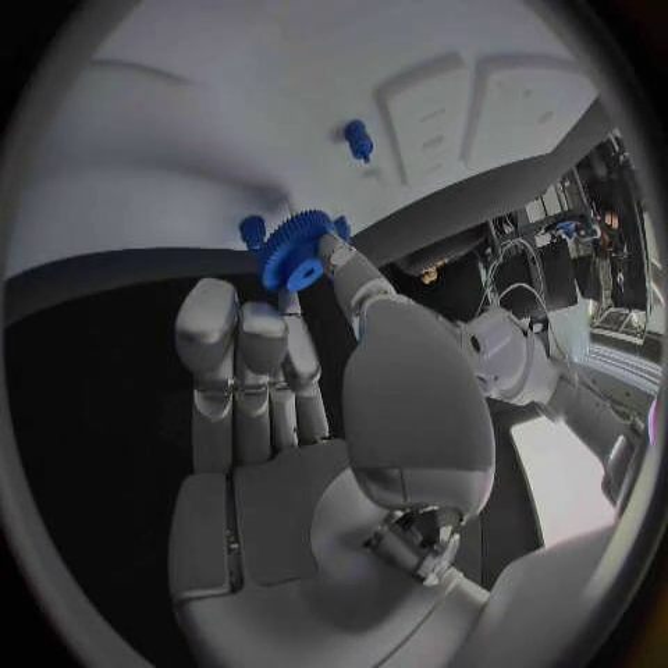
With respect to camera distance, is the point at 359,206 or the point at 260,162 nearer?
the point at 260,162

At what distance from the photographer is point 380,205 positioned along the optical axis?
196 mm

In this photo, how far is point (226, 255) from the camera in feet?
0.570

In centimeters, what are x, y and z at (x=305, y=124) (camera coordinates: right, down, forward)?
(-1.3, -9.0, 7.6)

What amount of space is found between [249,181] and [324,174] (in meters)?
0.056

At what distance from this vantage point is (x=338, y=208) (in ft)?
0.575

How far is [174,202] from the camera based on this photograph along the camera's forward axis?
0.079 m

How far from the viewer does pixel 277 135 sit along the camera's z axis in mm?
77

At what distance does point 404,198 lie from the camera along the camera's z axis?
0.192 m

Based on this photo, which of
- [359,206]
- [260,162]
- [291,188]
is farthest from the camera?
[359,206]

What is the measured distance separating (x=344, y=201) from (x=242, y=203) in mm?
97

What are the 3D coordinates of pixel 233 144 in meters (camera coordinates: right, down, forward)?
(-0.049, -0.078, 0.070)

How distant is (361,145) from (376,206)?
120 mm

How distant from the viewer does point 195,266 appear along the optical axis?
15.9cm

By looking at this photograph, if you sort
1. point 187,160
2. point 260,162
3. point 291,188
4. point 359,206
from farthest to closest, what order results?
point 359,206, point 291,188, point 260,162, point 187,160

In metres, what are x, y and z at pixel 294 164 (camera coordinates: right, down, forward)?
(-0.023, -0.088, 0.102)

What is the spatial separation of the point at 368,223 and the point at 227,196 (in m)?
0.184

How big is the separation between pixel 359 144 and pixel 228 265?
0.175m

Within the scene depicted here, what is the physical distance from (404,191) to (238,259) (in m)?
0.198

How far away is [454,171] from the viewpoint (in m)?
0.147

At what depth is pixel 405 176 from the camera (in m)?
0.139

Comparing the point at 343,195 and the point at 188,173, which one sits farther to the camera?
the point at 343,195

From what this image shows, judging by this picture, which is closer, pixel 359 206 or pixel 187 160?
pixel 187 160
